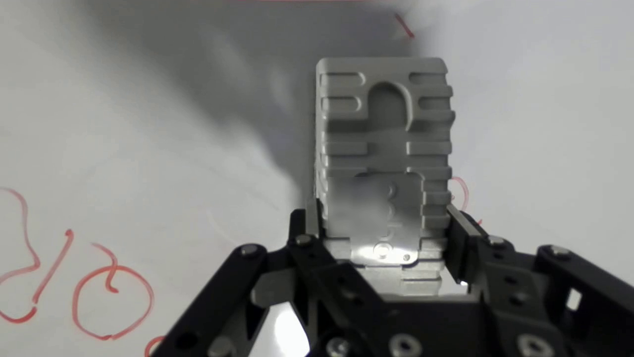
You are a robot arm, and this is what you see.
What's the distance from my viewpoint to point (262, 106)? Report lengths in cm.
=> 17.0 centimetres.
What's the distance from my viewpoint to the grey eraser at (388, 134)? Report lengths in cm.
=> 13.9 centimetres.
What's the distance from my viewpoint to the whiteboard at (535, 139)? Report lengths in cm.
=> 19.6 centimetres.
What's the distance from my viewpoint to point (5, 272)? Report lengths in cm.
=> 16.4 centimetres.
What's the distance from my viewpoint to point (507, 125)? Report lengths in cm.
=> 19.3 centimetres.
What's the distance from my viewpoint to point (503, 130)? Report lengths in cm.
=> 19.3 centimetres.
